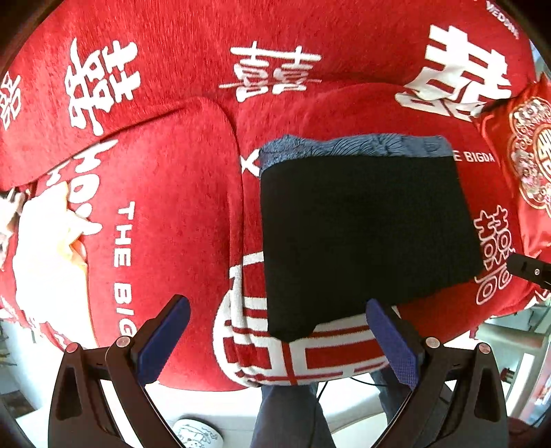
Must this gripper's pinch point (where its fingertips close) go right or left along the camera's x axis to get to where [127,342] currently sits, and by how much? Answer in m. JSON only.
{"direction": "left", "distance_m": 0.064}

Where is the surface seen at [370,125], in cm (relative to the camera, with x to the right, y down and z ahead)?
(16.1, -18.8, 30.7)

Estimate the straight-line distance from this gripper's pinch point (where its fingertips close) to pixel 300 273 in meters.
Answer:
0.07

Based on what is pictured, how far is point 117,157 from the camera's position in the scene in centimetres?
31.2

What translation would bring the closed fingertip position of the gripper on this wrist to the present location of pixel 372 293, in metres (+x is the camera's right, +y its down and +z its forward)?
(0.091, 0.021, 0.055)

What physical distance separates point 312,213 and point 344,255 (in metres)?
0.05

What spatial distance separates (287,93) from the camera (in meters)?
0.34

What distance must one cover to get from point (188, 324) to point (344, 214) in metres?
0.24

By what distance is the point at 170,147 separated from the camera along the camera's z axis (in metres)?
0.32

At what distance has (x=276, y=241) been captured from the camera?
0.20 metres

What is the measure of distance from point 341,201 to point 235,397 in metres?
0.91

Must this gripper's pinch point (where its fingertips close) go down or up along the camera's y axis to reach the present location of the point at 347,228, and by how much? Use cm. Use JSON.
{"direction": "up", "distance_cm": 4.1}

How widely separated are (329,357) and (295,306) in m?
0.13

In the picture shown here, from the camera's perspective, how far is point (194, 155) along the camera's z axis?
0.32 meters

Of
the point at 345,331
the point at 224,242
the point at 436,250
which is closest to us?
the point at 436,250

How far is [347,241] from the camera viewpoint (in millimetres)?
195

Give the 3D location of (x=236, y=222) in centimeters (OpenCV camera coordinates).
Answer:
(-5.8, -1.9, 29.9)

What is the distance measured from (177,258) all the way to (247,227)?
0.11m

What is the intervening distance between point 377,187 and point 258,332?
0.23 metres

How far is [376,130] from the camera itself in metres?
0.31

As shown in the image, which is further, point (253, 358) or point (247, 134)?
point (247, 134)

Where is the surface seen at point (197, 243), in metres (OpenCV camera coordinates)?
(-0.111, 0.011, 0.282)

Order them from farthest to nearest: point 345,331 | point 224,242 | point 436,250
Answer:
point 224,242 → point 345,331 → point 436,250

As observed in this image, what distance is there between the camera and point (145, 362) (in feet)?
0.21

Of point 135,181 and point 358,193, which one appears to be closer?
point 358,193

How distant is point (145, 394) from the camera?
0.05m
